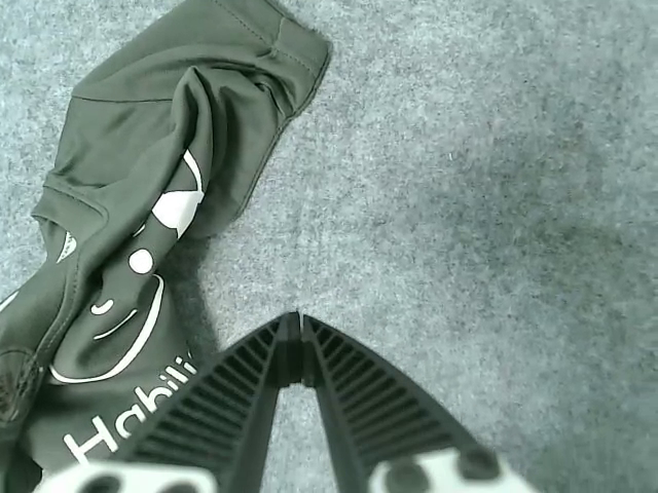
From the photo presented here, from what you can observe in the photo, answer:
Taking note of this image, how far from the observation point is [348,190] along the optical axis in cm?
24.1

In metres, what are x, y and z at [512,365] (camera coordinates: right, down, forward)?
(0.090, 0.057, 0.228)

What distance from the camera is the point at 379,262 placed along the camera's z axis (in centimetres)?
23.8

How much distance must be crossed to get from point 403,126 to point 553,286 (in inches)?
4.25

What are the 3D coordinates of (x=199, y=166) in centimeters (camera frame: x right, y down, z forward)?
(-5.9, -3.7, 21.5)

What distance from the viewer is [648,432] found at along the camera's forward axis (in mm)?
218

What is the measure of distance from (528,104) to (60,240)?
25.2 centimetres

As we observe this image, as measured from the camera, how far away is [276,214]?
246 mm

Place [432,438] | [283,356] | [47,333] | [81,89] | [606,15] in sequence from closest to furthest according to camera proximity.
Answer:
[432,438], [283,356], [47,333], [606,15], [81,89]

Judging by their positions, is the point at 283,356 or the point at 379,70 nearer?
the point at 283,356

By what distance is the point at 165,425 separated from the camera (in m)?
0.09

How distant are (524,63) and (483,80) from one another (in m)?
0.02

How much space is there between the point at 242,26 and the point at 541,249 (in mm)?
188

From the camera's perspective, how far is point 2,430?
19.0 centimetres

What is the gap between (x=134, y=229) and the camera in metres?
0.20

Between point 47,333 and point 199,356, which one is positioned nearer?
point 47,333

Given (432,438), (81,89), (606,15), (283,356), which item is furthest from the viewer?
(81,89)

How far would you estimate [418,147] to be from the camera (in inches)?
9.32

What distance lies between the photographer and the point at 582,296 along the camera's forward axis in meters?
0.22

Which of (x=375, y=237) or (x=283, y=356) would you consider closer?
(x=283, y=356)

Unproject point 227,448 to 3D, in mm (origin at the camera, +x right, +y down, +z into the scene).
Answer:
(-18, 36, 84)

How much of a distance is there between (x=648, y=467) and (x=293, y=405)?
0.17 m

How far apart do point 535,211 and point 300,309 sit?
0.13 m
